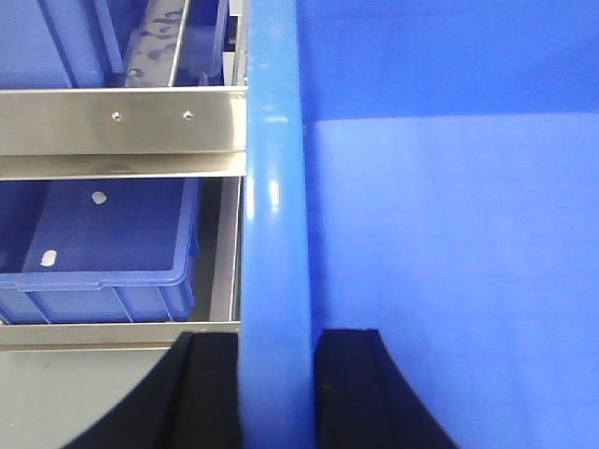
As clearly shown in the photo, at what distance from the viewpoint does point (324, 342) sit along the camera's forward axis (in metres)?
0.104

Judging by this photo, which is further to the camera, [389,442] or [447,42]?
[447,42]

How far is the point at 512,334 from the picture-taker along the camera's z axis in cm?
28.9

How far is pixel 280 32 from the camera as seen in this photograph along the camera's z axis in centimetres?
14.9

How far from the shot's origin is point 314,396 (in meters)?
0.097

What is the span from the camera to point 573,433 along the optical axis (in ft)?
0.874

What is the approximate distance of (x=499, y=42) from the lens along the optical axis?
0.934ft

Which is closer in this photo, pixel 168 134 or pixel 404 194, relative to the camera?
pixel 404 194

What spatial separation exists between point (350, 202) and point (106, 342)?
68.2cm

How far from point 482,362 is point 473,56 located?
161 millimetres

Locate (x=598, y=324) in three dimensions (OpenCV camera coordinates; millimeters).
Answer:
(161, 54, 303)

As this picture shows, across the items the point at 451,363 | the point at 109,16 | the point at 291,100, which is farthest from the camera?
the point at 109,16

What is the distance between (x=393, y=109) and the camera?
329 millimetres

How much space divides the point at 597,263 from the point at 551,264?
0.030 m

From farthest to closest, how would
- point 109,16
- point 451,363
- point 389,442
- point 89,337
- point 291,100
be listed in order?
point 89,337 → point 109,16 → point 451,363 → point 291,100 → point 389,442

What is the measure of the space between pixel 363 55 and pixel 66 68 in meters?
0.252

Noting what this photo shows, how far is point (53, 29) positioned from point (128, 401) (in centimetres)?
38.5

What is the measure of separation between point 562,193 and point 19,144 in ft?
1.428

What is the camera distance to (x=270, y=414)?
3.65 inches

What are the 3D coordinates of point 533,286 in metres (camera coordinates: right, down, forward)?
(0.127, 0.034, 0.302)

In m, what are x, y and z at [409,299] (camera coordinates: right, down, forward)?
(0.058, 0.040, 0.289)

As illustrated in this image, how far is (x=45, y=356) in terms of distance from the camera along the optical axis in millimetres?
1007

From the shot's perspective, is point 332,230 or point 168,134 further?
point 168,134
